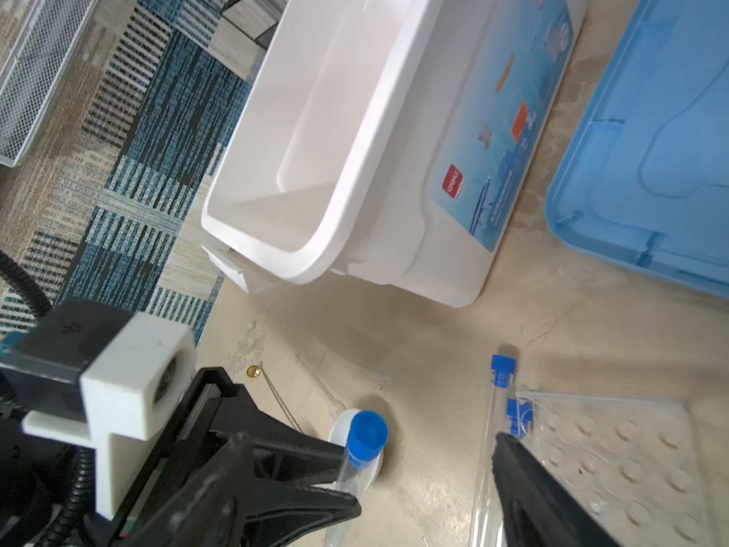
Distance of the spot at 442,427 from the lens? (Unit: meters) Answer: 0.262 meters
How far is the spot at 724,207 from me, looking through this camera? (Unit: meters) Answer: 0.174 meters
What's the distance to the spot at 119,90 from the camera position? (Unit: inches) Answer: 24.1 inches
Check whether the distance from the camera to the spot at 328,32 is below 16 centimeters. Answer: no
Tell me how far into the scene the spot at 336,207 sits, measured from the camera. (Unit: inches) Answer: 5.6 inches
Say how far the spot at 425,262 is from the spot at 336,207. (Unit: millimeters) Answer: 84 millimeters
